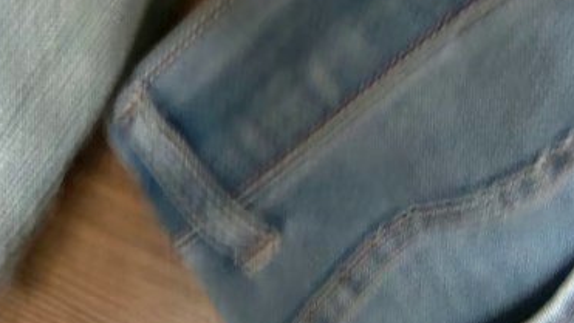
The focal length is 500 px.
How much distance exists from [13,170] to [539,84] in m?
0.126

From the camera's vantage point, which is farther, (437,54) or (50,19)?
(437,54)

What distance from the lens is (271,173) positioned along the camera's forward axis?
144 millimetres

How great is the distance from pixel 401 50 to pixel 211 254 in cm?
8.0

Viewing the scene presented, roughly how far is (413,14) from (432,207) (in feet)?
0.172

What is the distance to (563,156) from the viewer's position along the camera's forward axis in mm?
129

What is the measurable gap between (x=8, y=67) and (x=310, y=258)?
0.290 ft

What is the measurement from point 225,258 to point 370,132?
5.7 cm

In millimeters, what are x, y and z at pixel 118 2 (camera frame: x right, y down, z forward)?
(-34, -32, 104)

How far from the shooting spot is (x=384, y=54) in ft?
0.446

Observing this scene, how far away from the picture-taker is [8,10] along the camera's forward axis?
10.0 cm

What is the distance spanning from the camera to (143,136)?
14.9cm

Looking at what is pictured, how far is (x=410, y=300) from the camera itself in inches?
5.51

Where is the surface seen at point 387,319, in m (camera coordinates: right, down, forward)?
(0.029, 0.045, 0.142)

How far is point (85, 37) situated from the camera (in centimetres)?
10.3

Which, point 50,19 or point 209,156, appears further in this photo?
point 209,156

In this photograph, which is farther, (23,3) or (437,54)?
(437,54)

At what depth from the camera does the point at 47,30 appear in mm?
101

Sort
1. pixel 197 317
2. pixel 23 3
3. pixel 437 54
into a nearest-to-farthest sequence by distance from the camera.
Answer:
pixel 23 3 < pixel 437 54 < pixel 197 317

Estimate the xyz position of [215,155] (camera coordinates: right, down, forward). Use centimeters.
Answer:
(-2.0, -0.2, 14.7)

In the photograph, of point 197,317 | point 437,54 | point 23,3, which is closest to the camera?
point 23,3

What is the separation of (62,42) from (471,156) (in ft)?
0.334

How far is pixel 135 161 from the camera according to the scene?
0.150m
